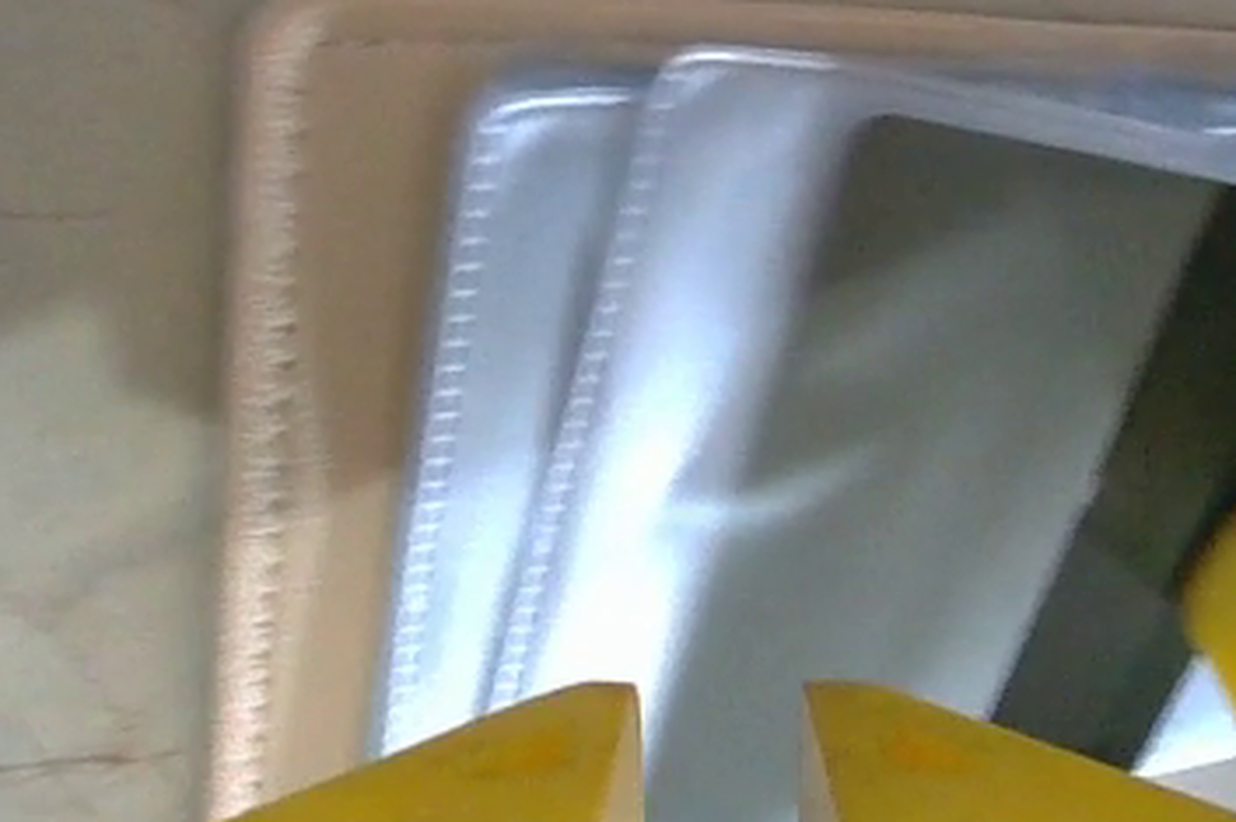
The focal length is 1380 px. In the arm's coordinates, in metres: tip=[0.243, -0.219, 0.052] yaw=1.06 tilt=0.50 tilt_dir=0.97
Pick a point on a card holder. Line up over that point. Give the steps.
Card holder: at (281, 442)
Where the gripper would land: (537, 490)
Offset right in the image ≈ -0.020 m
Offset up in the image ≈ 0.008 m
Image right, in the arm's axes = (cos(yaw), sin(yaw)) = (cos(1.06), sin(1.06)) = (0.489, 0.872)
Image up, in the arm's axes = (-sin(yaw), cos(yaw)) = (-0.872, 0.489)
Move = offset right × image right + offset up × image up = -0.020 × (0.489, 0.872) + 0.008 × (-0.872, 0.489) = (-0.017, -0.014) m
Target = tip + move = (0.243, -0.219) + (-0.017, -0.014) = (0.226, -0.233) m
Distance to move = √((-0.017)² + (-0.014)²) = 0.022 m
Already lined up (within 0.02 m)? 0.022 ≥ 0.02, so no
